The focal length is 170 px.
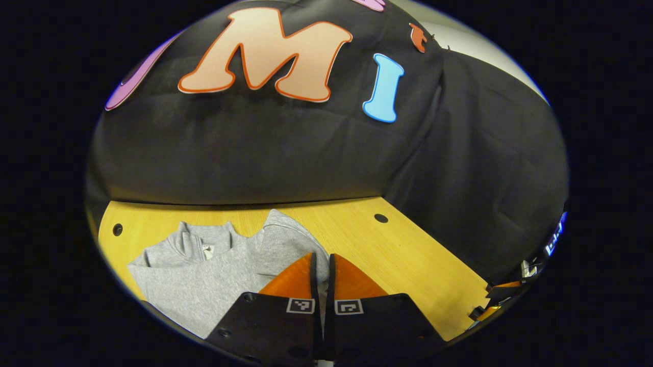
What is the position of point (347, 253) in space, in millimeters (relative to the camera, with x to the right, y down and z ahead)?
(46, 165, 330)

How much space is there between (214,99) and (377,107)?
15.43 inches

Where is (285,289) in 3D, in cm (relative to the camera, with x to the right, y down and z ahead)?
(-2.5, 7.0, 7.9)

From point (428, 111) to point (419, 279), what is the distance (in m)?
0.65

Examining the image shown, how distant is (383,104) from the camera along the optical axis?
0.38 m

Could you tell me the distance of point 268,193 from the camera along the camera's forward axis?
0.38 metres

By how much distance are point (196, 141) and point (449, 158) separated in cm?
85.7

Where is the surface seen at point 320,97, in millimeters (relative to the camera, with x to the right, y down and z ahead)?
(-15, -223, 307)

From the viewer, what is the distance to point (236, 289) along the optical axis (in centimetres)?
17.0

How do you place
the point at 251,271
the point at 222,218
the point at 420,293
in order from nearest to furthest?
1. the point at 251,271
2. the point at 420,293
3. the point at 222,218

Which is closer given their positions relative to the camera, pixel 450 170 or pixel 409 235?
pixel 409 235

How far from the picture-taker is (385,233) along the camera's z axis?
0.42 m

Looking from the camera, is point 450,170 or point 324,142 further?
point 450,170

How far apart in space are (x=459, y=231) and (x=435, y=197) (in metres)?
0.22

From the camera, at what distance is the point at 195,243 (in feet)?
0.73

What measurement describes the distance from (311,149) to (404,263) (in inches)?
15.18

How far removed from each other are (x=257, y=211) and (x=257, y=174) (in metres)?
0.11

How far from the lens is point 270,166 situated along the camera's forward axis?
1.136ft

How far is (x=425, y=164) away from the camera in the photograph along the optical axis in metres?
0.62

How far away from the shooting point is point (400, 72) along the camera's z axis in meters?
0.34

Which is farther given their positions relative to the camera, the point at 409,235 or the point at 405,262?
the point at 409,235

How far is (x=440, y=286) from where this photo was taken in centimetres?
24.9

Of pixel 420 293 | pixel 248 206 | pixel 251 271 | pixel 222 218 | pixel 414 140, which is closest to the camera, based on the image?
pixel 251 271
